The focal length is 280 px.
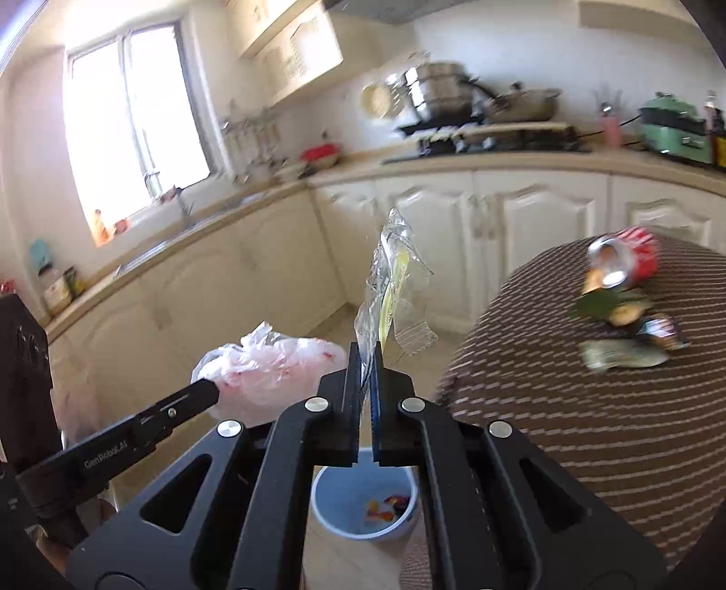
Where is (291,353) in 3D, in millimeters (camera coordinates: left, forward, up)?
(51, 186, -52)

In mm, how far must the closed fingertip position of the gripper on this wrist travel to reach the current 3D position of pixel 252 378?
83

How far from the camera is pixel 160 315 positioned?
855 mm

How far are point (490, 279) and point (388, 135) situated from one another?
1.059 meters

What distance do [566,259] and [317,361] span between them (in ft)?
1.081

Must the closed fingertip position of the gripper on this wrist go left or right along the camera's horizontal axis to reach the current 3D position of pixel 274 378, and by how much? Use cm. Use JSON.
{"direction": "left", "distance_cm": 6.0}

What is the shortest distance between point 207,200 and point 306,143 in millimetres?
825

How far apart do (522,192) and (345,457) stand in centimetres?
80.5

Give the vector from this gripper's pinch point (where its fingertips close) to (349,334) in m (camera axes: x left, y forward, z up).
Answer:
(0.081, 1.321, -0.248)

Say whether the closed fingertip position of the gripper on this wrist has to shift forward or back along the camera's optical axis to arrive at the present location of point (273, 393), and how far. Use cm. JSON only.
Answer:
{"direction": "forward", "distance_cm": 3.5}

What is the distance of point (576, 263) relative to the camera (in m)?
0.284

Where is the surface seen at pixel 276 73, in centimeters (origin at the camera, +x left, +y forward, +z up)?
(54.9, 132.9, 128.0)

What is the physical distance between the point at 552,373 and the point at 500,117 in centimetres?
86.7

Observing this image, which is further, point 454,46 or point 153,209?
point 153,209

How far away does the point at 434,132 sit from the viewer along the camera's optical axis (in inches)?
35.80

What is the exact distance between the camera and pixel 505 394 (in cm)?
17.8

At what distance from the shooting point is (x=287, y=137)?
1.705 m

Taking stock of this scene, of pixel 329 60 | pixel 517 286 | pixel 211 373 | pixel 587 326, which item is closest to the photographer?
pixel 211 373

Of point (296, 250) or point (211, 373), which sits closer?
point (211, 373)

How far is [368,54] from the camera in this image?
3.733 ft

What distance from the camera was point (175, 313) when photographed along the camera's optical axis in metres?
0.903

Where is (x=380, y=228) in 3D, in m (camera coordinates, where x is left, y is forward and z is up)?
(-0.061, 1.125, 0.210)

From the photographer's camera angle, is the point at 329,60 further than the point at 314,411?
Yes

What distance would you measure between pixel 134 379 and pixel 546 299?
4.196 ft

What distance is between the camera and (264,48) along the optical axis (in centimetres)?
125.8

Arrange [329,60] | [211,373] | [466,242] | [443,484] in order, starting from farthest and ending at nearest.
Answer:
[329,60] → [466,242] → [211,373] → [443,484]

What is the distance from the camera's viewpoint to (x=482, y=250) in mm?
858
